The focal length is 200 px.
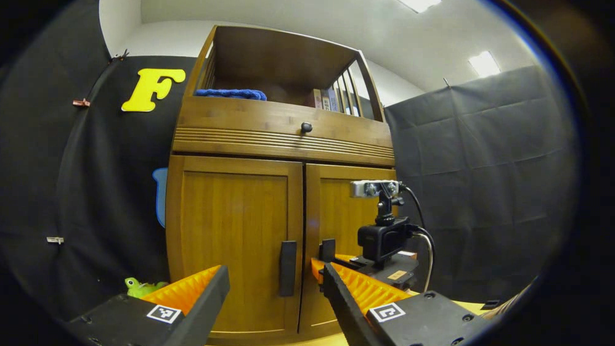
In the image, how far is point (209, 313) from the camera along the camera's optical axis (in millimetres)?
81

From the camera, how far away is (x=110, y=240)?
46.0 centimetres

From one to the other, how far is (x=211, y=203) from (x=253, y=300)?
0.873 feet

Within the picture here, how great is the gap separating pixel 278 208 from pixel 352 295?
1.009ft

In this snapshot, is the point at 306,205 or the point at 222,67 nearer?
the point at 306,205

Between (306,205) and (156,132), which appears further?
(156,132)

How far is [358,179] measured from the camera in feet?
1.552

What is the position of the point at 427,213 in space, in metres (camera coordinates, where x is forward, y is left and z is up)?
(1.048, -0.767, -0.272)

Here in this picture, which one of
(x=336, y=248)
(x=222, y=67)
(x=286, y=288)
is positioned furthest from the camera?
(x=222, y=67)

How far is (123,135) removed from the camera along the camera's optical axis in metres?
0.561

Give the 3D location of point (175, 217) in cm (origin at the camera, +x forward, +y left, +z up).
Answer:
(30.2, 24.5, -9.7)

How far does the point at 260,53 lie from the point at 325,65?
28.3cm

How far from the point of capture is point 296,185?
41.1cm

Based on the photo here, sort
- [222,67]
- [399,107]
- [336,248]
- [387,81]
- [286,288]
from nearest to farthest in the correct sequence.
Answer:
[286,288]
[336,248]
[222,67]
[399,107]
[387,81]

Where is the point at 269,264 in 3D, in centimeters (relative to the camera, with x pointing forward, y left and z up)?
(36.6, 7.2, -21.7)

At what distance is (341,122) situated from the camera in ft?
1.593

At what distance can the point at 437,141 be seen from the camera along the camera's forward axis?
1.055 meters

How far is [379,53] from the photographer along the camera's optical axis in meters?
1.852

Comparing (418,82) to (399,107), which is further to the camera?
(418,82)

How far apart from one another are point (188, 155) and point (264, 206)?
19.5 cm

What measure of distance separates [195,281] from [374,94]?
70.5 centimetres

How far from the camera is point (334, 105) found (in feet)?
2.530

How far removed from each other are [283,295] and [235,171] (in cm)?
31.1
